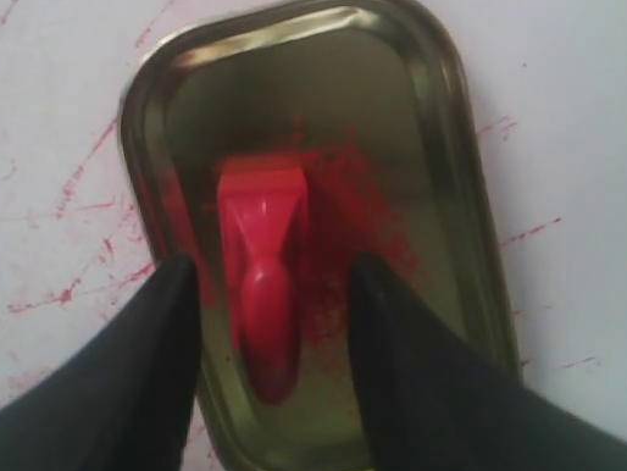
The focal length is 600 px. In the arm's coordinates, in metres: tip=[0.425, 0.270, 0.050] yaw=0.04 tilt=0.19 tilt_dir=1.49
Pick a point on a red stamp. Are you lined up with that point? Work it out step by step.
Red stamp: pixel (262, 220)
Spot straight below the gripper: (279, 334)
Offset right in the picture: about -0.004 m
Offset up in the picture: about 0.023 m
Picture right, in the arm's axes = (cos(yaw), sin(yaw)) = (cos(0.04), sin(0.04)) = (0.999, 0.040)
Picture up, in the arm's axes = (-sin(yaw), cos(yaw)) = (-0.040, 0.999)
Move = offset right * picture right + offset up * picture up = -0.004 * (0.999, 0.040) + 0.023 * (-0.040, 0.999) = (-0.005, 0.023) m
Target = tip + move = (0.425, 0.270) + (-0.005, 0.023) = (0.420, 0.293) m
Length of the move = sqrt((-0.005)^2 + 0.023^2) = 0.024 m
Lined up (within 0.02 m)? 0.024 >= 0.02, so no
